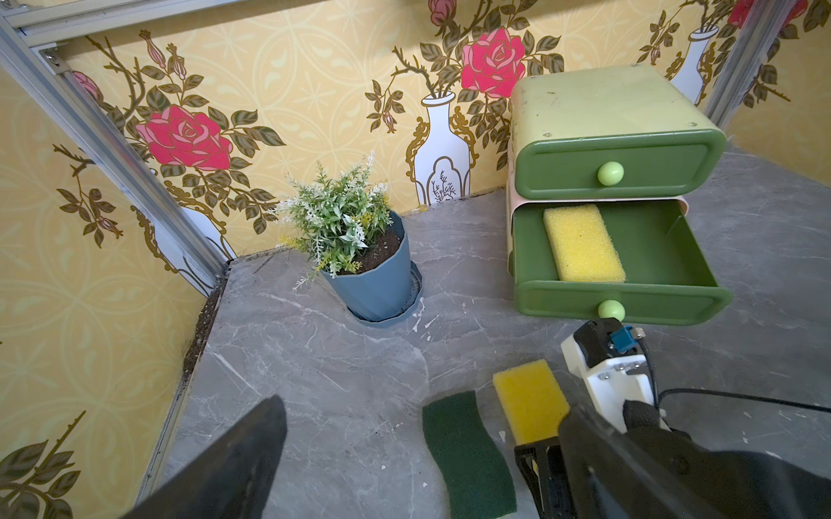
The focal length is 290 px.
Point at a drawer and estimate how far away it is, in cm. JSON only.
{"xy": [668, 163], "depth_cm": 28.2}
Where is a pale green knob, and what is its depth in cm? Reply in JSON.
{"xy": [610, 174], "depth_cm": 28.9}
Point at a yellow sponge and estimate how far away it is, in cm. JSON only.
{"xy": [584, 251], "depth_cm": 31.0}
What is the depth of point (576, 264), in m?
0.30
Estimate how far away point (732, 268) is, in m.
0.43
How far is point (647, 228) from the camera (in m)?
0.34
